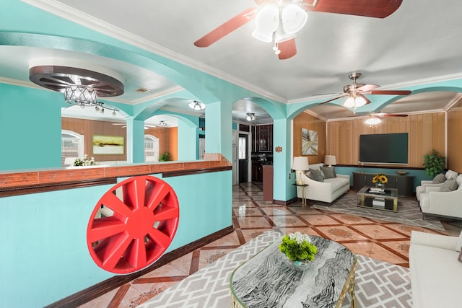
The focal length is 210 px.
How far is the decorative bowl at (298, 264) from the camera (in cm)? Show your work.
Opposite edges: (282, 258), (310, 266)
Actual size ≈ 22.9 cm
Apparent size = √((310 − 282)² + (266 − 258)²) = 29 px
Depth = focal length × actual size / apparent size = 210 × 22.9 / 29 = 165.8 cm
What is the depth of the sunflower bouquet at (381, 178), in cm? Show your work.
Opposite edges: (372, 178), (388, 179)
Actual size ≈ 38.6 cm
Apparent size = √((388 − 372)² + (179 − 178)²) = 16 px
Depth = focal length × actual size / apparent size = 210 × 38.6 / 16 = 506.6 cm
